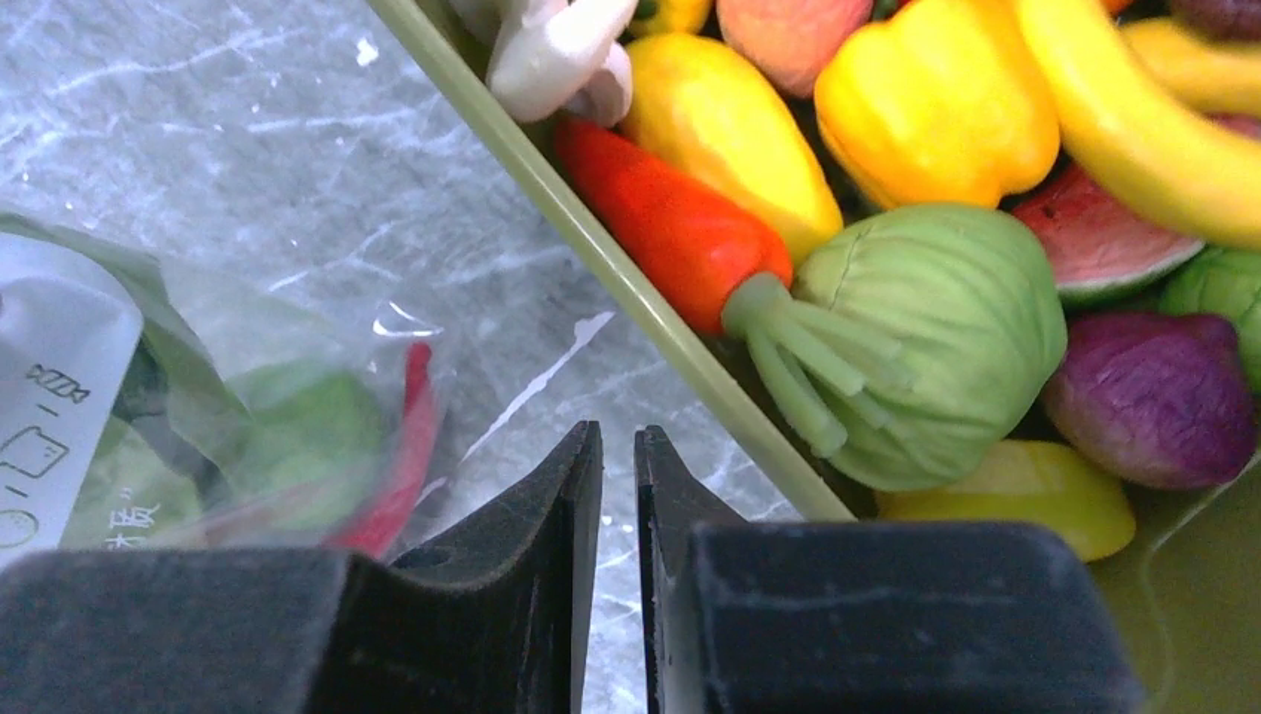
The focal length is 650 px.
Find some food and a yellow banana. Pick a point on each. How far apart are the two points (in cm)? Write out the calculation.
Food: pixel (1144, 394), depth ≈ 21.8 cm
Yellow banana: pixel (1175, 164), depth ≈ 21.8 cm
Difference across the image ≈ 8.0 cm
Depth difference = 21.8 - 21.8 = 0.0 cm
Distance = sqrt(difference across the image^2 + depth difference^2) = sqrt(8.0^2 + 0.0^2) = 8.0 cm
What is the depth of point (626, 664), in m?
0.306
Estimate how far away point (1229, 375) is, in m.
0.218
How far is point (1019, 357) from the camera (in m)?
0.191
